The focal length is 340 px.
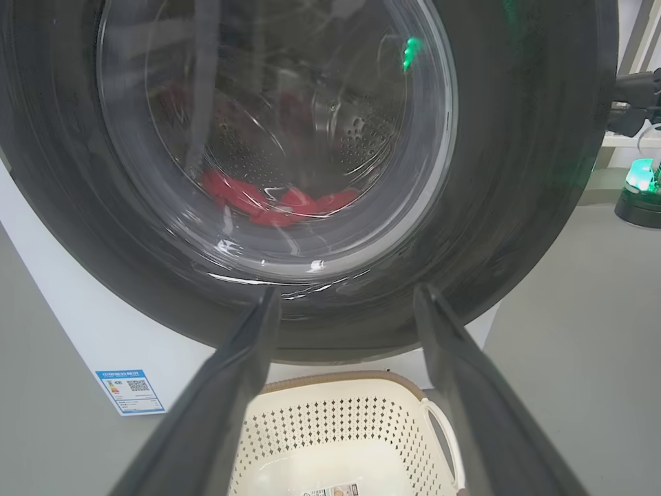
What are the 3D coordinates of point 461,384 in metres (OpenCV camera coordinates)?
(0.028, 0.030, 0.070)

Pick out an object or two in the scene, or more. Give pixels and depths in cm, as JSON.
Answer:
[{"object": "washing machine", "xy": [65, 311], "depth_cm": 42.9}, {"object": "red clothes", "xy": [280, 207], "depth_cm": 45.7}]

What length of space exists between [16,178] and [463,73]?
0.409 meters

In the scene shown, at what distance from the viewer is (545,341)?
703 millimetres

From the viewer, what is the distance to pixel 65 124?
0.312 m

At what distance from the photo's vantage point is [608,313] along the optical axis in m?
0.770

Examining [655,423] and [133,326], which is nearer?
[133,326]

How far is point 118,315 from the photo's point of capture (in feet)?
1.430

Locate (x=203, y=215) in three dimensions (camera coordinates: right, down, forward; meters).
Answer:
(-0.150, -0.037, 0.411)

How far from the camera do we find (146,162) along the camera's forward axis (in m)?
0.364

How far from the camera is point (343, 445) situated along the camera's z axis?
0.518 m

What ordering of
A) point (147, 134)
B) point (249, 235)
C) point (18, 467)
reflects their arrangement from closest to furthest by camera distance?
point (147, 134) < point (249, 235) < point (18, 467)

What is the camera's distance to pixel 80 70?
11.82 inches

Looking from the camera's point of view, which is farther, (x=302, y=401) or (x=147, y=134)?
(x=302, y=401)

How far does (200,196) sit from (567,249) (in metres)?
1.088

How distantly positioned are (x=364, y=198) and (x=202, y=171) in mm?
204

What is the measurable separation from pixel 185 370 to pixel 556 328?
0.776m

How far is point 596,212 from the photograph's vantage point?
1247 mm
